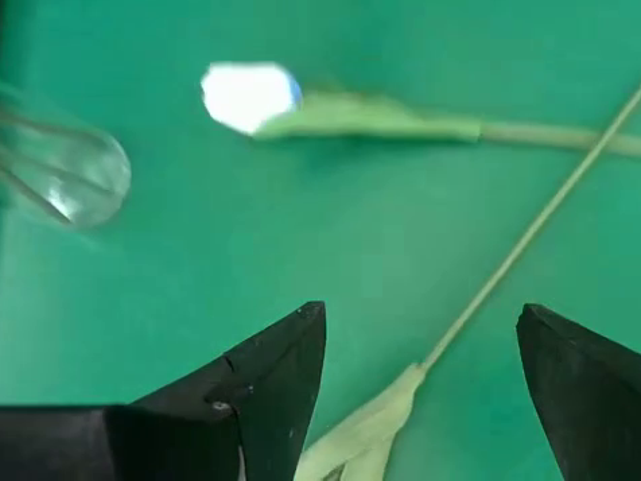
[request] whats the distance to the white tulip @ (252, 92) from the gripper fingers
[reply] About 164 millimeters straight-line.
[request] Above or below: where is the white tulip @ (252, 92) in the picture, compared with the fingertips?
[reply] In the picture, the white tulip @ (252, 92) is above the fingertips.
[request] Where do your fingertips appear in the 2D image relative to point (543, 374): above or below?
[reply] The fingertips appear above point (543, 374) in the 2D image.
